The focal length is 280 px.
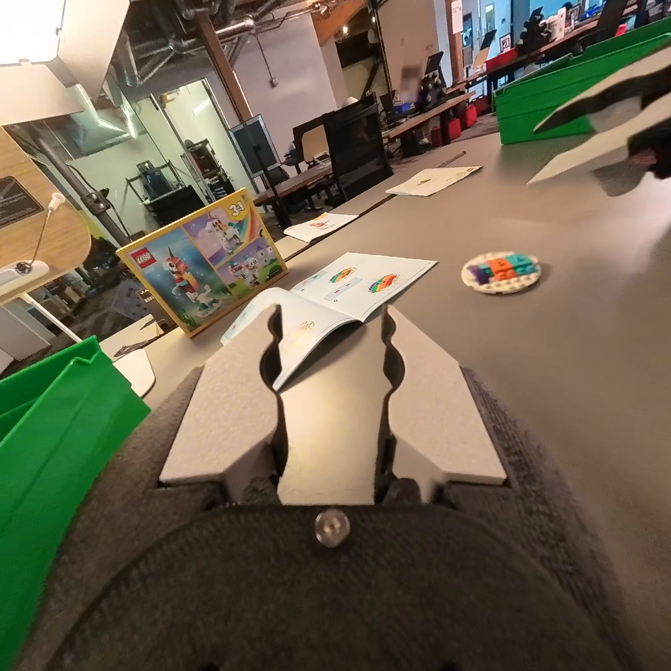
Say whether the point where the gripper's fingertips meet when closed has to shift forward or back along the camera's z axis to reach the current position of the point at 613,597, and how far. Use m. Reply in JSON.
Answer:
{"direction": "back", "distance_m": 0.107}

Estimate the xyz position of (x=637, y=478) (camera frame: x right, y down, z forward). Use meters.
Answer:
(0.132, 0.062, 0.123)

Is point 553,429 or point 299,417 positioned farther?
point 299,417

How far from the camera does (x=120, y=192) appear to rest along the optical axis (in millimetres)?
4866

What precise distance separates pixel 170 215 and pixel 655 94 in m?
3.40

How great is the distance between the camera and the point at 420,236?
40.7 cm

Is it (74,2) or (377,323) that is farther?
(74,2)

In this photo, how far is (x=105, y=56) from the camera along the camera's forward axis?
1.501ft

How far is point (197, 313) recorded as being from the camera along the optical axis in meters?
0.41

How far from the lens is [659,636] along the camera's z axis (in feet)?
0.30

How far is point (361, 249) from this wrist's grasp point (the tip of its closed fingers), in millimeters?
329

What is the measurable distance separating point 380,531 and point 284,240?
699 millimetres

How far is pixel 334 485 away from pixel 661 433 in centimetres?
16.5

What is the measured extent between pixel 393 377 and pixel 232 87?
565.0cm

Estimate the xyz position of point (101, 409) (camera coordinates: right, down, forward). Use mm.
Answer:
(-174, 55, 209)

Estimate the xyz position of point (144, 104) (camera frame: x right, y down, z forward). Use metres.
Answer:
(-3.172, -3.833, 4.668)

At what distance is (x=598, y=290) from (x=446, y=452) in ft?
0.77

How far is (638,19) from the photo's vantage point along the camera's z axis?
58.37 inches

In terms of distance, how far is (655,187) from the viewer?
11.46 inches

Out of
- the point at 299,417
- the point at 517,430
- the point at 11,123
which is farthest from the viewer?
the point at 11,123

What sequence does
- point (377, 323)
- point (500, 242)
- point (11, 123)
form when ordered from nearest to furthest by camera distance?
point (377, 323) → point (500, 242) → point (11, 123)

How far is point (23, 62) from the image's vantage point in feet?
1.56

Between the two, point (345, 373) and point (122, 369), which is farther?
point (122, 369)

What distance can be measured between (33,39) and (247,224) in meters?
0.44

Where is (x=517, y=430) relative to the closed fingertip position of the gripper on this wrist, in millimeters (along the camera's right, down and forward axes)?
(47, 40, -79)

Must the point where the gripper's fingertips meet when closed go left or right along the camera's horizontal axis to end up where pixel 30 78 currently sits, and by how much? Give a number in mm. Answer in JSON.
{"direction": "left", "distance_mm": 521}

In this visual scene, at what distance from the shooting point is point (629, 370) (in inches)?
6.28
